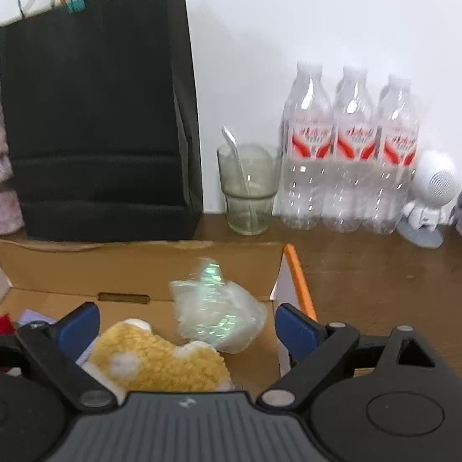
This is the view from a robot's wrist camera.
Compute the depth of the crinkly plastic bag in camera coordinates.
Around 0.229 metres.
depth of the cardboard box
Around 0.292 metres.
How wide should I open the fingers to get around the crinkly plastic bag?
Around 0.079 metres.
